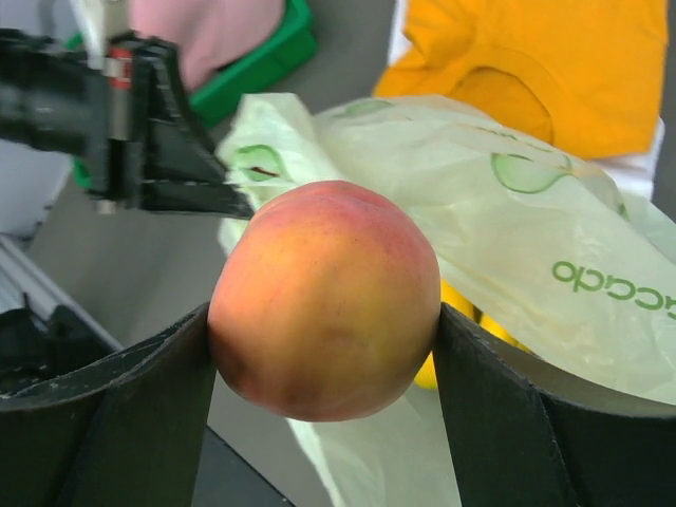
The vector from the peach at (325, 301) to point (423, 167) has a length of 14 centimeters.
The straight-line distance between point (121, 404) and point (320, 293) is 5 centimeters.
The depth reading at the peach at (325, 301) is 11 centimeters.
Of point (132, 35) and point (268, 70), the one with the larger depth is point (268, 70).
